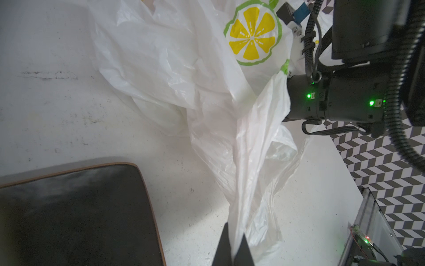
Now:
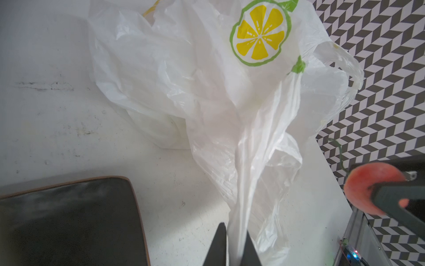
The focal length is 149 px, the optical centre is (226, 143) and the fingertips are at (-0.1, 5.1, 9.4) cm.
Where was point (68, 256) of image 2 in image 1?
[83, 239]
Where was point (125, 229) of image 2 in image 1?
[136, 214]
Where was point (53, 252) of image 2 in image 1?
[69, 236]
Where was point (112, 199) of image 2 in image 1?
[121, 185]
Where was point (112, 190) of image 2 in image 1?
[121, 176]
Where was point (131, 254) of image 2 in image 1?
[143, 238]
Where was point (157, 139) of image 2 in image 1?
[163, 126]
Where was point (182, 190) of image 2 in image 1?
[190, 177]
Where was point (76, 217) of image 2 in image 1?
[88, 202]
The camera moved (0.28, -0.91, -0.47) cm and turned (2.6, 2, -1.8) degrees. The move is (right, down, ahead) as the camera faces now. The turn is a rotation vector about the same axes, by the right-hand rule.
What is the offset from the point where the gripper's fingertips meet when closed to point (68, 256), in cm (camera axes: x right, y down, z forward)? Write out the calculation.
Same point in image 1: (83, 239)
Lens distortion: small
Corrected for the turn = (83, 239) rotated by (-2.6, -2, 1.8) degrees = (65, 248)
Disparity in y = 248 - 256 = -8 px, too small to triangulate
Estimated depth ≈ 11.4 cm
Right of the camera ≈ -12.2 cm
Down from the camera ≈ 8.0 cm
Offset = (right, down, depth) - fingertips = (-12.2, 8.0, 11.4) - (-0.1, 5.1, 9.4) = (-12.1, 2.9, 2.0) cm
Would closing now pinch that exact spot? no
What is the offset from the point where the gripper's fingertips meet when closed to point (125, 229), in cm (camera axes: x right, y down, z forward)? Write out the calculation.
Same point in image 1: (136, 214)
Lens distortion: small
Corrected for the turn = (136, 214) rotated by (-2.6, -2, 1.8) degrees = (124, 221)
Disparity in y = 221 - 229 = -8 px, too small to triangulate
Estimated depth ≈ 13.6 cm
Right of the camera ≈ -9.4 cm
Down from the camera ≈ 7.3 cm
Offset = (right, down, depth) - fingertips = (-9.4, 7.3, 13.6) - (-0.1, 5.1, 9.4) = (-9.3, 2.2, 4.2) cm
Would closing now pinch that exact spot? no
